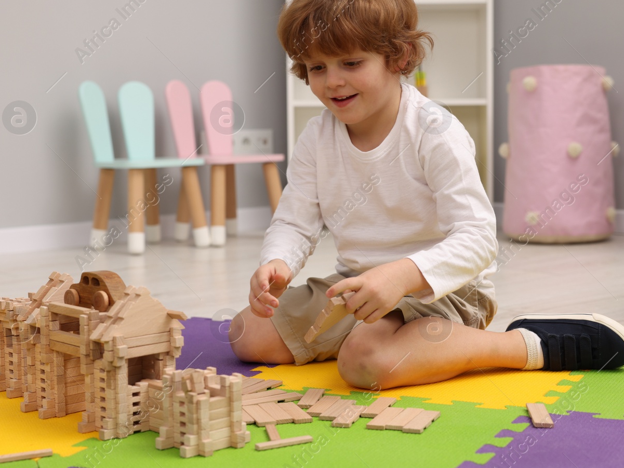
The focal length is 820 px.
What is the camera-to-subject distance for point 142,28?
2.50 meters

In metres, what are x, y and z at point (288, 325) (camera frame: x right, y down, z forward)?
(-0.03, 0.12, 1.09)

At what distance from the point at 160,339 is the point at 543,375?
47 centimetres

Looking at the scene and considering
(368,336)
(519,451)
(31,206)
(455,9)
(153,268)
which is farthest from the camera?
(455,9)

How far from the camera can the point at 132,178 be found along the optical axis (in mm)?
2211

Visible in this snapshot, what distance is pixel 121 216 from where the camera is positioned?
2.50 metres

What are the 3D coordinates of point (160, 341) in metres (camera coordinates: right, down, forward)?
(-0.15, 0.10, 0.80)

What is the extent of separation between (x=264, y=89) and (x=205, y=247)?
79cm

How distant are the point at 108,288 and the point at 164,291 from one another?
0.82 m

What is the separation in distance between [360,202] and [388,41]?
0.69ft

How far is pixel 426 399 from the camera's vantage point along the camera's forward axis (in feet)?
2.99

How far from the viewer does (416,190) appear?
103cm

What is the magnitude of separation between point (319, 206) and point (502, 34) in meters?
1.91

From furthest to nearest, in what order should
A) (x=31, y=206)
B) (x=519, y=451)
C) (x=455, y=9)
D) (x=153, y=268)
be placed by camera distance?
1. (x=455, y=9)
2. (x=31, y=206)
3. (x=153, y=268)
4. (x=519, y=451)

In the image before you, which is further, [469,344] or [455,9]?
[455,9]

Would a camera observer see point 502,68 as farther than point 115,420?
Yes

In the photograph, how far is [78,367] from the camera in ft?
2.84

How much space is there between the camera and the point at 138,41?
250 cm

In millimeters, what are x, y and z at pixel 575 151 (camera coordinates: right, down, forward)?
(752, -234, 2325)

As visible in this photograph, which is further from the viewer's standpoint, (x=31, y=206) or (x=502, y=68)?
(x=502, y=68)

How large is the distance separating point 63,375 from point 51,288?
0.10m

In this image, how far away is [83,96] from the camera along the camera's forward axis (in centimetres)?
223

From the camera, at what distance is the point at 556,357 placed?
100cm
